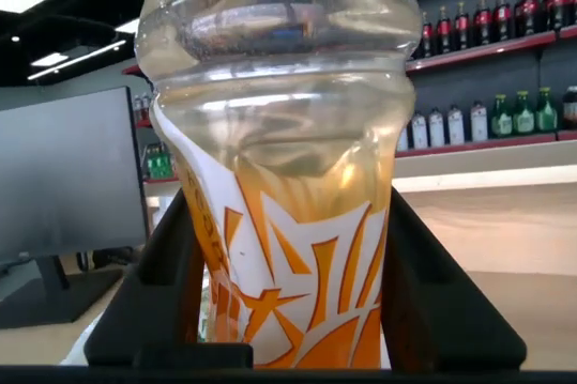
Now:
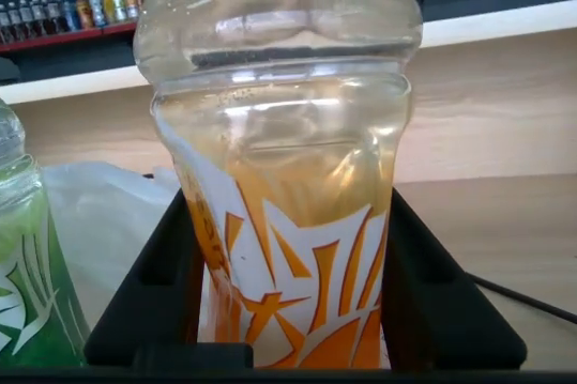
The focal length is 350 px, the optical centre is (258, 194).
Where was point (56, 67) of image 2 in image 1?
hidden
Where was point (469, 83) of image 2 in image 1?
[513, 197]
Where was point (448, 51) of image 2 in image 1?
hidden
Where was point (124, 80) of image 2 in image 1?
hidden
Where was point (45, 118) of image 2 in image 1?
hidden
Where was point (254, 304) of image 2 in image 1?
moved
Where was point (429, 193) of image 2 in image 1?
[483, 282]
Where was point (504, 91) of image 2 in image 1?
[546, 205]
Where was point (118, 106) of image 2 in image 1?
hidden
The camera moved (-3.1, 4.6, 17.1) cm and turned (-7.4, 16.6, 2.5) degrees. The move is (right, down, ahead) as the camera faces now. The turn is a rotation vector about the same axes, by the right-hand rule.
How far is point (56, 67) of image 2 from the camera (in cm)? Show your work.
Match in image 1: hidden, so can't triangulate
Depth ≈ 193.3 cm
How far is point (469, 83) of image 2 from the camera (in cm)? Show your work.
Match in image 1: (513, 197)
Lens distortion: small
With the camera's turn undone = (513, 197) rotated by (7.4, -16.6, -2.5) degrees = (382, 147)
Disparity in x = 382 − 469 = -87 px
Pixels from centre = 382 − 258 = 124 px
Depth = (focal length × move right − pixels from centre × move ahead) ÷ disparity = (350 × (-3.1) − 124 × 17.1) ÷ (-87) = (-1085 − 2120.4) ÷ (-87) = -3205.4 ÷ (-87) = 36.8 cm
